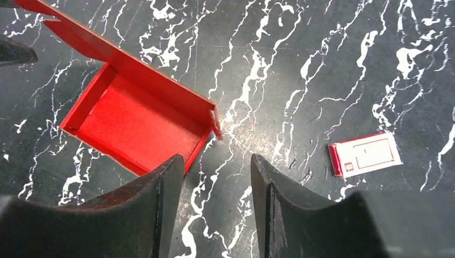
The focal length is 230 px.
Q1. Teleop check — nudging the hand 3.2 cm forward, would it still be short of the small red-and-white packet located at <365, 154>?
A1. Yes.

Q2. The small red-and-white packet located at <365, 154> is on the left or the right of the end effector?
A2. right

